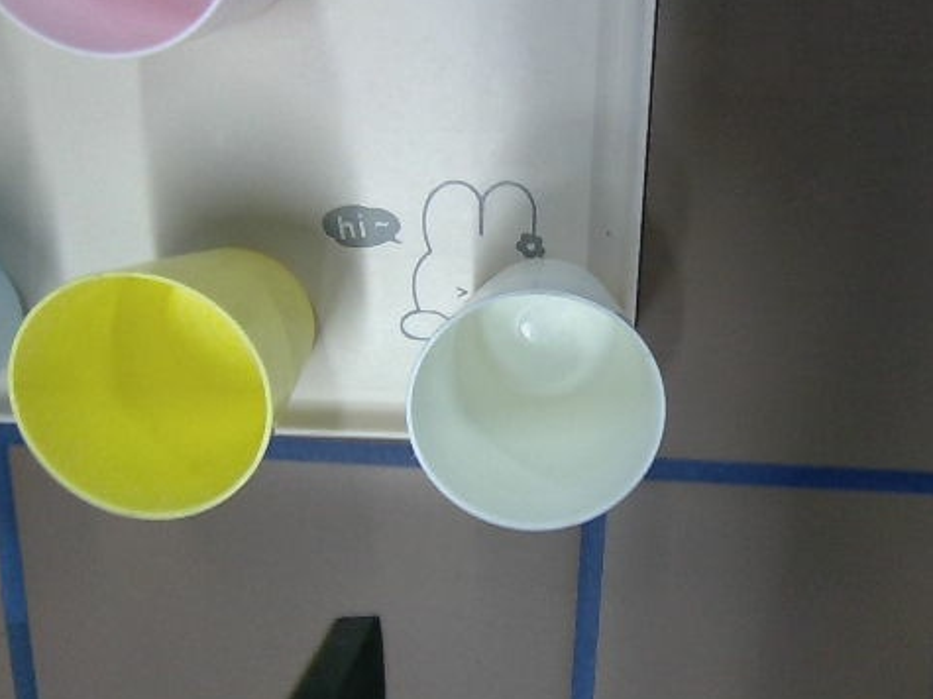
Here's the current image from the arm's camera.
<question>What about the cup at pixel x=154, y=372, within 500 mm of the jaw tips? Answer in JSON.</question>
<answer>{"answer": true}</answer>
